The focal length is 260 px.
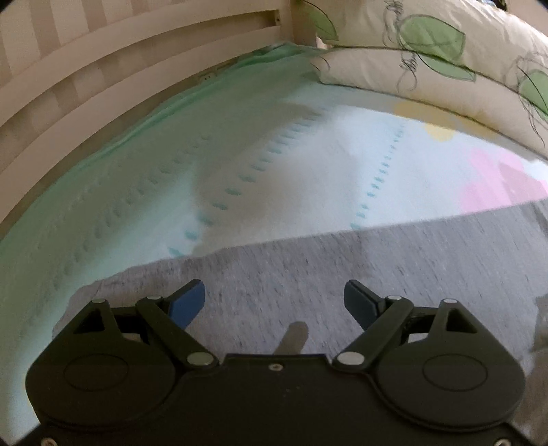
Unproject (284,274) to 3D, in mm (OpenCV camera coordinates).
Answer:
(6, 39, 230)

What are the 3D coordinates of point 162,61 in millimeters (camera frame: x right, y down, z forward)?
(-278, -407, 488)

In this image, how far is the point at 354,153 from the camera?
0.343 m

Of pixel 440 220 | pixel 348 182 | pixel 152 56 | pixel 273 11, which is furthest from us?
pixel 273 11

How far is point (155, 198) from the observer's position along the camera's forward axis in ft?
1.059

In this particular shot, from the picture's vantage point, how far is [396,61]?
1.417ft

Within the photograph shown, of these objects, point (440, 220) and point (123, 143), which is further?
point (123, 143)

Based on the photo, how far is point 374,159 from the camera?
331 millimetres

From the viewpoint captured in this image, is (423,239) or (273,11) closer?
(423,239)

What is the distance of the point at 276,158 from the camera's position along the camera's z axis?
0.350 m

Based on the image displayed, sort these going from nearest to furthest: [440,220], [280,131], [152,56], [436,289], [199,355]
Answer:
1. [199,355]
2. [436,289]
3. [440,220]
4. [280,131]
5. [152,56]

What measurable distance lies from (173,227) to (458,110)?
22.67 inches

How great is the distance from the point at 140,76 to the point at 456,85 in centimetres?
68.9

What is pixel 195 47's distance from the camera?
1.884 ft

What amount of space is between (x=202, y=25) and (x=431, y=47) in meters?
0.602

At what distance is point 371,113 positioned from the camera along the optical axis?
0.425 meters

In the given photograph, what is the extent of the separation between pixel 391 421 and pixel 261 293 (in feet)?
0.604

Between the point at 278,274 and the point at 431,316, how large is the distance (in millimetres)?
158

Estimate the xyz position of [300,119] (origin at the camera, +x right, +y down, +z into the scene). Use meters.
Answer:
(0.039, -0.193, 0.425)

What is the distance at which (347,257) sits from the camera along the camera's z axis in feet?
0.771

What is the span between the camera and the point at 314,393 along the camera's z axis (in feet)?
0.167

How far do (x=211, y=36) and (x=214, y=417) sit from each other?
2.783 ft

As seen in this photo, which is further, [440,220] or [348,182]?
[348,182]
